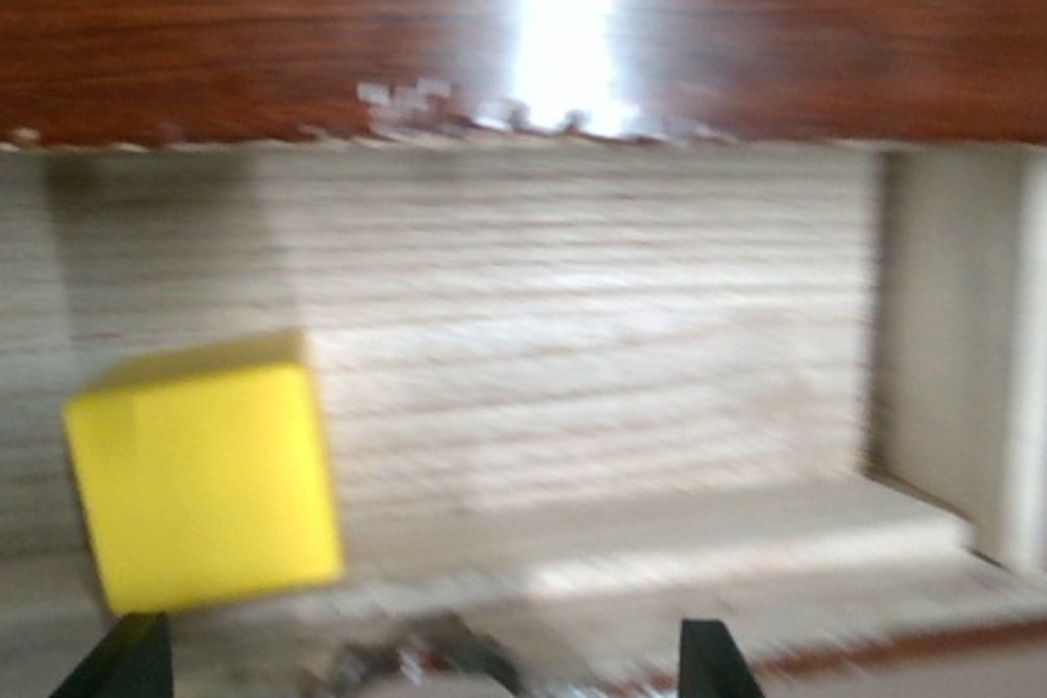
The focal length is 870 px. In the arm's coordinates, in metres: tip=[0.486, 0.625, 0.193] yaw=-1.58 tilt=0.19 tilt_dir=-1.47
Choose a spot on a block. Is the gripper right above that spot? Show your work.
Block: pixel (209, 477)
Going straight down, the gripper lands at: (400, 527)
Gap right in the picture ~ -0.043 m
Gap up in the picture ~ 0.028 m
Picture right, in the arm's axes = (cos(yaw), sin(yaw)) = (cos(-1.58), sin(-1.58)) = (-0.009, -1.000)
Picture up, in the arm's axes = (-sin(yaw), cos(yaw)) = (1.000, -0.009)
Move = gap right * picture right + gap up * picture up = -0.043 * (-0.009, -1.000) + 0.028 * (1.000, -0.009) = (0.028, 0.043) m
New position = tip + move = (0.486, 0.625) + (0.028, 0.043) = (0.514, 0.668) m
Length of the move = sqrt(0.028**2 + 0.043**2) = 0.051 m
Lined up (within 0.02 m)? 0.051 >= 0.02, so no
